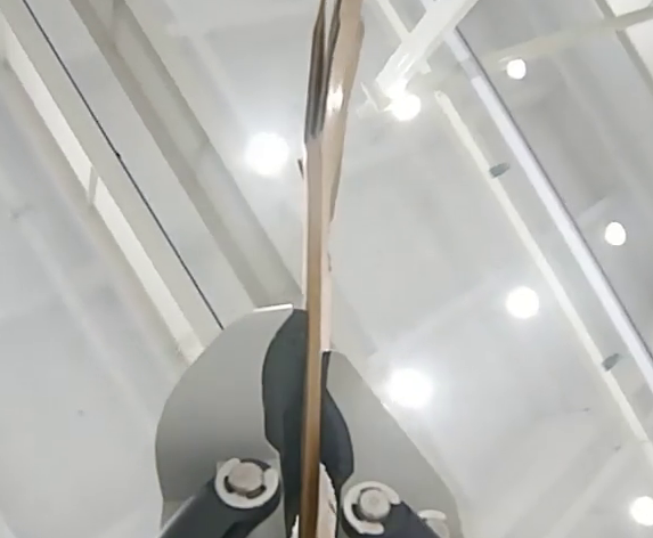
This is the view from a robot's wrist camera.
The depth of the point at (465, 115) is 4.48 m.
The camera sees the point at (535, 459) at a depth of 4.45 m.
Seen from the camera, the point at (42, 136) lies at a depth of 5.11 m.
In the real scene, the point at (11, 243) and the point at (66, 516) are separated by 2.51 m, point to point.
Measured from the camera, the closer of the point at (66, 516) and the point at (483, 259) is the point at (66, 516).
